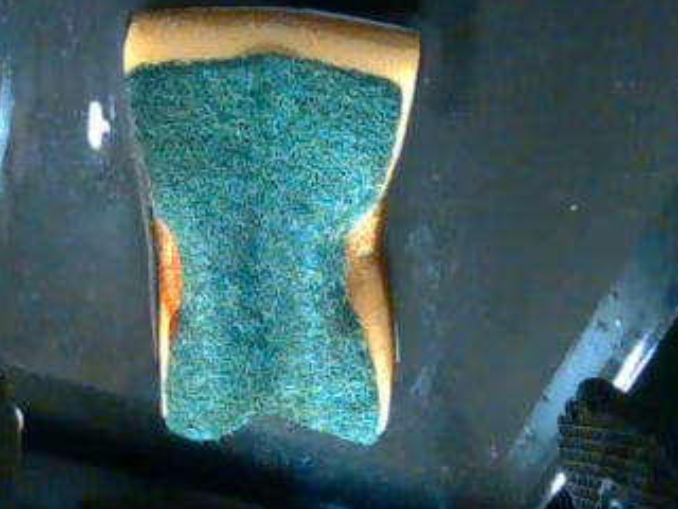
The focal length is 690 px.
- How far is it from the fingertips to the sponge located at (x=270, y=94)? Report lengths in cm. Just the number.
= 5.4
